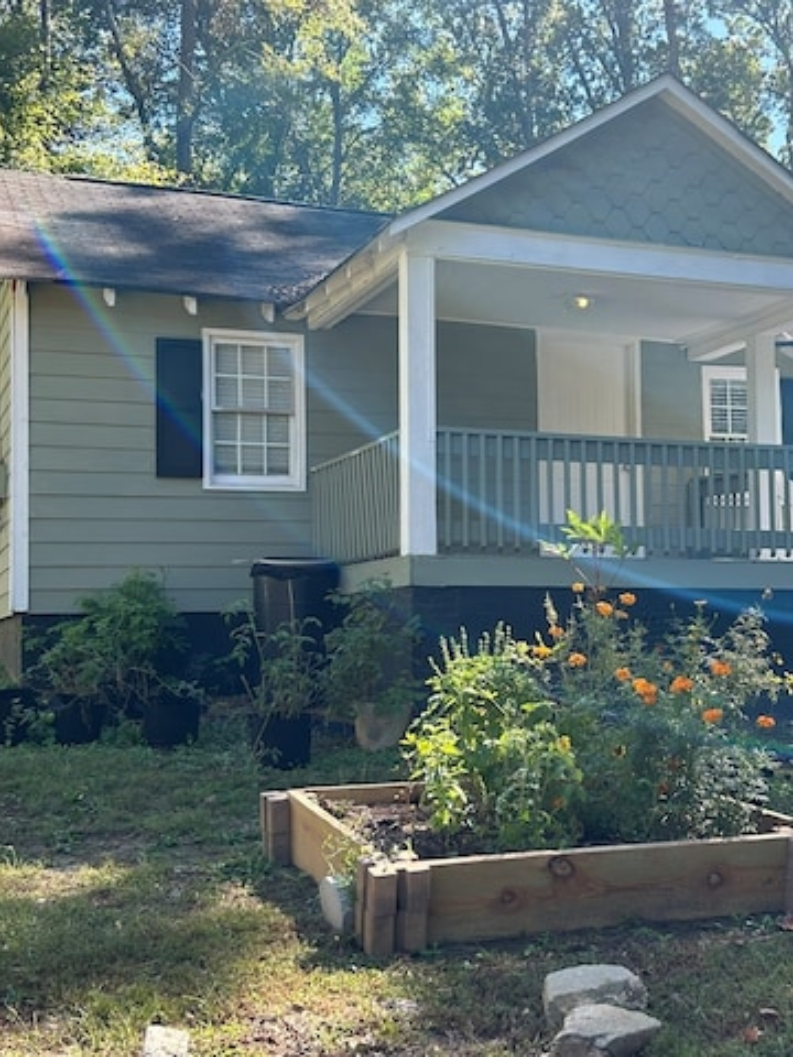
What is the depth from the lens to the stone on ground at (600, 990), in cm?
335.4
